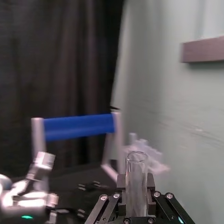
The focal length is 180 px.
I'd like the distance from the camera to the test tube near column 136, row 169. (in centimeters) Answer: 14.1 cm
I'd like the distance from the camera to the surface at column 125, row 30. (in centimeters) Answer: 115.0 cm
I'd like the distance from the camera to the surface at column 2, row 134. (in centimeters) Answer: 116.1 cm
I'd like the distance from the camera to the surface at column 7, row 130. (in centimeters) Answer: 117.0 cm
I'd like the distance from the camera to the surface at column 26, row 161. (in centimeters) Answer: 123.3 cm
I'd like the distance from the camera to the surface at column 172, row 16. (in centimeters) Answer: 81.5 cm
